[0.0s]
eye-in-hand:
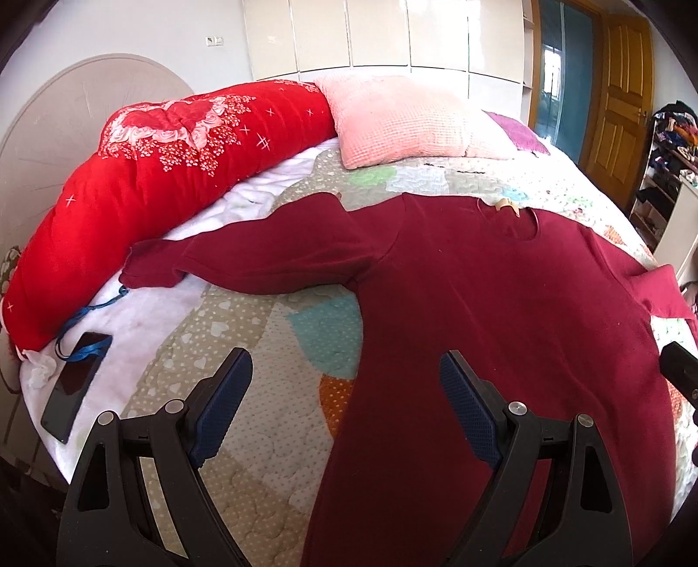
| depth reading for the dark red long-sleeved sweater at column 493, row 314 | 21.0cm |
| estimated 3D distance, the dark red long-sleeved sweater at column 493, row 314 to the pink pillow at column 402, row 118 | 39.6cm |
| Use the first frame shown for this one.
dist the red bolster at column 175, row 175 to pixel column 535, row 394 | 49.6cm |
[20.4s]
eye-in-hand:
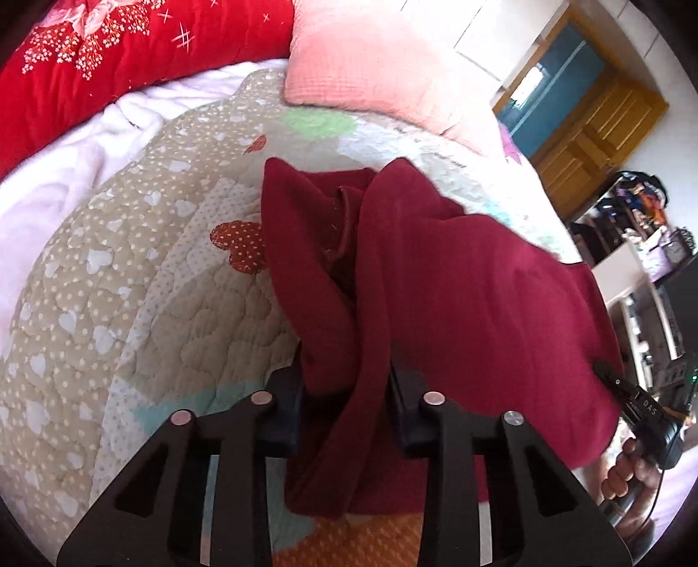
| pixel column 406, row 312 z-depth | 14.5cm |
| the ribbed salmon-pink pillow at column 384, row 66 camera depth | 25.0cm |
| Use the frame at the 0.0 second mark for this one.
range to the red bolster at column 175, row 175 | 31.9cm |
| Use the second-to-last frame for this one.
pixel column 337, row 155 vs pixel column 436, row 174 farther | pixel column 337, row 155 |
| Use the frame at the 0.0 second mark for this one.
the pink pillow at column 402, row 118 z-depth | 42.0cm |
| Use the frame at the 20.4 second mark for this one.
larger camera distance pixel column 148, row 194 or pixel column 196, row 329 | pixel column 148, row 194 |
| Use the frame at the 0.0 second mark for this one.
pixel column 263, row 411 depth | 17.5cm |
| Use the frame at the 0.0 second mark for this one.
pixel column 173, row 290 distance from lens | 28.5cm |
